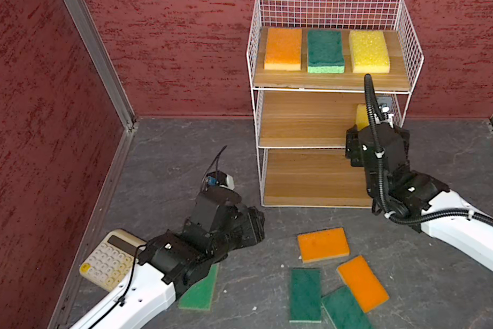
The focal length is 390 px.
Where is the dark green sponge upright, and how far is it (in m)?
(305, 285), 0.891 m
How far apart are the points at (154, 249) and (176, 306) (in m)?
0.378
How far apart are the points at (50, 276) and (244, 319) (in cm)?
46.2
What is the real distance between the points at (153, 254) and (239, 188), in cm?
53.1
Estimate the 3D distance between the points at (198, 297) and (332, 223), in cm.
37.2
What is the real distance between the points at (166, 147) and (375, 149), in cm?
76.1
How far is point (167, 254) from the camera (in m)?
0.545
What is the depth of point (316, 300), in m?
0.869
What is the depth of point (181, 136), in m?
1.199
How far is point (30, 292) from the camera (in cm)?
82.2
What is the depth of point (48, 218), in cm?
88.4
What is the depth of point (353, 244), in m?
0.972
